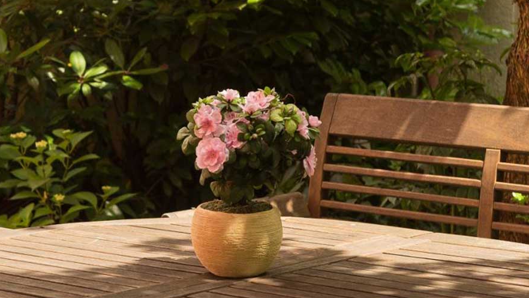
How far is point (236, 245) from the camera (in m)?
2.89
